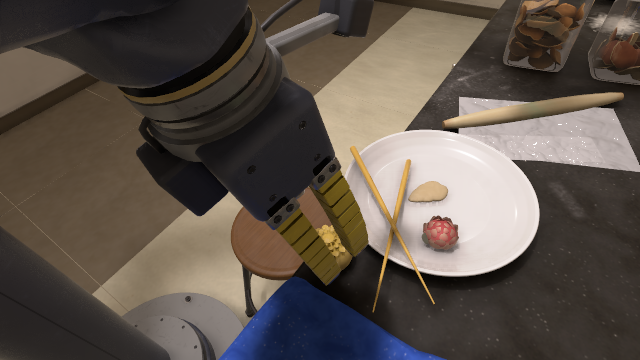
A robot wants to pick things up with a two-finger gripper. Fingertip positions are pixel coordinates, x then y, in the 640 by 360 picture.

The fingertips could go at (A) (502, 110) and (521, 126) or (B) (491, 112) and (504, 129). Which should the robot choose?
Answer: A

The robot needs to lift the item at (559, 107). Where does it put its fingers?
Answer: [[504, 104], [523, 133]]

